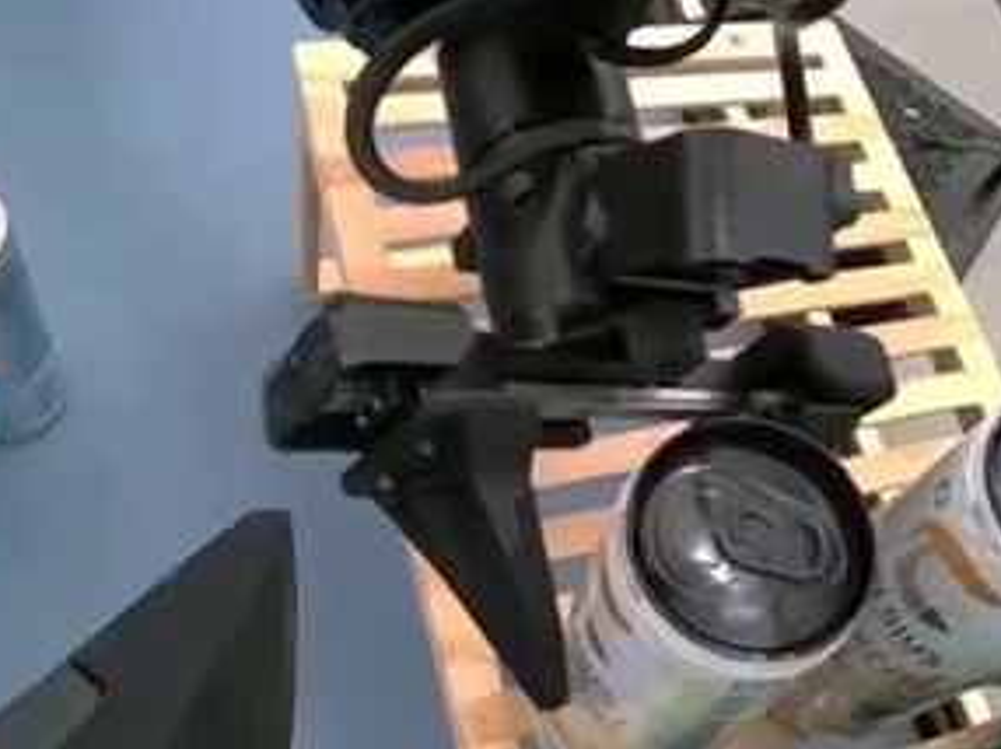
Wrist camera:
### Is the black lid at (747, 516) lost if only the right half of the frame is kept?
No.

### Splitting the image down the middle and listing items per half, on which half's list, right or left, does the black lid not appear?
Left.

